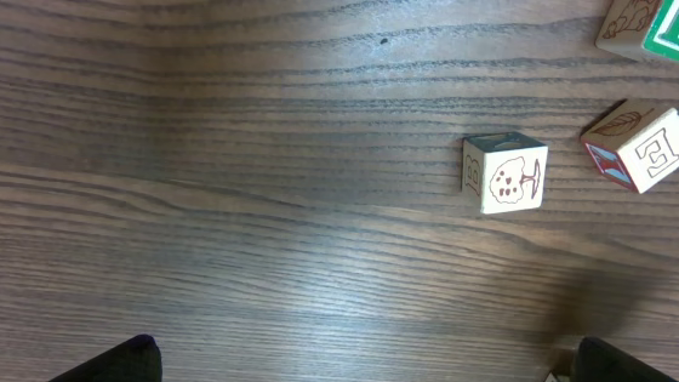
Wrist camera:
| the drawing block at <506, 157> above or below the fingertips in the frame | above |
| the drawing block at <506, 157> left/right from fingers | 6.5 cm to the right |
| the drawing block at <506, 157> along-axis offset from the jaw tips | 9.9 cm |
